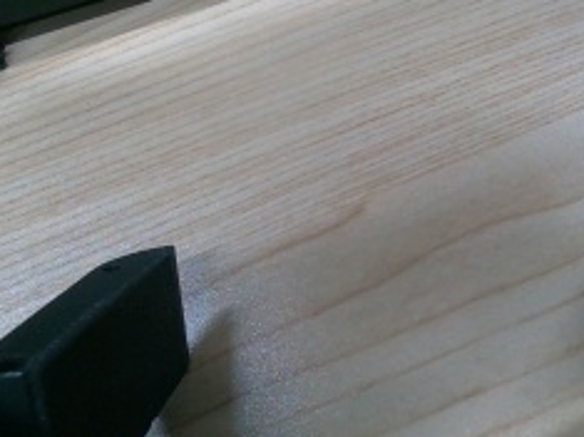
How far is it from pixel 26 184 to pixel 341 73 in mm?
99

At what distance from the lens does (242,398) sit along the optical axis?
12.7cm

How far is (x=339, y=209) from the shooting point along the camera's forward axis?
0.490 feet

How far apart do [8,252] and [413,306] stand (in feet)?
0.35

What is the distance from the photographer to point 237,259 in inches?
5.73

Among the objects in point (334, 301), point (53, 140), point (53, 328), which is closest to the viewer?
point (53, 328)

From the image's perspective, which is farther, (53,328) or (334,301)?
(334,301)

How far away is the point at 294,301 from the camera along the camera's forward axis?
0.450ft

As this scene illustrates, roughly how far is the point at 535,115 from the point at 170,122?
11.2cm

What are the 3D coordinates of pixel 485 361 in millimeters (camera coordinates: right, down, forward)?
(46, 34, 123)

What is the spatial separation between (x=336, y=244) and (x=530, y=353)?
0.185 ft

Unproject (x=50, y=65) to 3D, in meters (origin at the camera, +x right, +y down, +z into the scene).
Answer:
(-0.077, -0.049, 0.190)

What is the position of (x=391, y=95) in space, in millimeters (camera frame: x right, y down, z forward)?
(31, -39, 168)

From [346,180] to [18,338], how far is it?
0.327ft

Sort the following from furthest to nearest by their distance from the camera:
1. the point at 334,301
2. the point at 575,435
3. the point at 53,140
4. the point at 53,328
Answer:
the point at 53,140, the point at 334,301, the point at 575,435, the point at 53,328

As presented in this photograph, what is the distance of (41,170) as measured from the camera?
16.8 centimetres

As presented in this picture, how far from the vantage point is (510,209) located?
0.468 ft

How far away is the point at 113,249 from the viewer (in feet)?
0.50

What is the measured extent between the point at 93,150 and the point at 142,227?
33mm

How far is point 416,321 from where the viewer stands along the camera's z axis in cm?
13.0

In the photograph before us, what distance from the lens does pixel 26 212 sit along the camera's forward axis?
0.16 meters

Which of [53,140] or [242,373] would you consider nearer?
[242,373]

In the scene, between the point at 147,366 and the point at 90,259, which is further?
the point at 90,259
